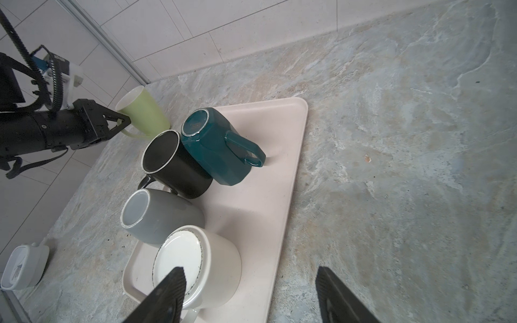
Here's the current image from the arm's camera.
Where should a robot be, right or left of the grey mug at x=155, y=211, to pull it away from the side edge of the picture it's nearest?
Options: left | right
right
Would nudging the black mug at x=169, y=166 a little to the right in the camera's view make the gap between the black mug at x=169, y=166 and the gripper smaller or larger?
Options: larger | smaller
smaller
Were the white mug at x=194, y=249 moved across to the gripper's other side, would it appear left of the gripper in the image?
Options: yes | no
no
